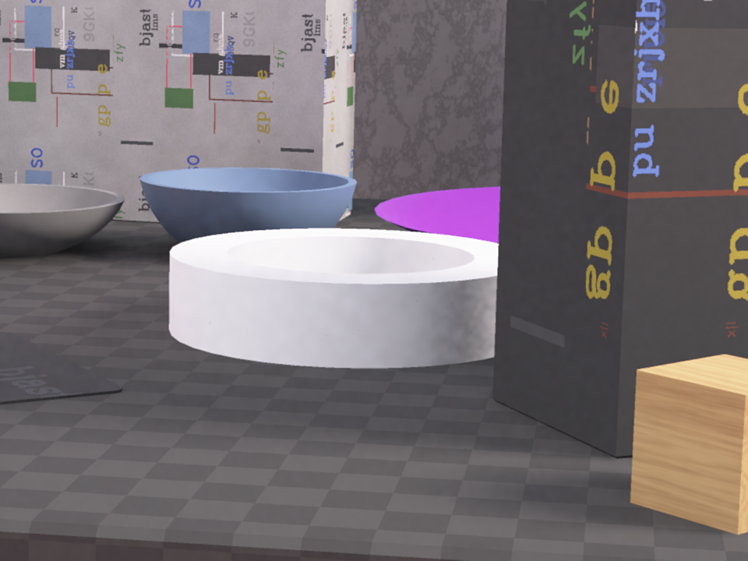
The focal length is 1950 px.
Based on this photo, what's the distance between the cube seen at [693, 441] and the point at [661, 246]?
6.2 centimeters
Give me the range from the camera to the bowl seen at [245, 207].
70.5 centimeters
In terms of depth, which comes first from the camera: the point at [661, 246] or the point at [257, 134]?
The point at [661, 246]
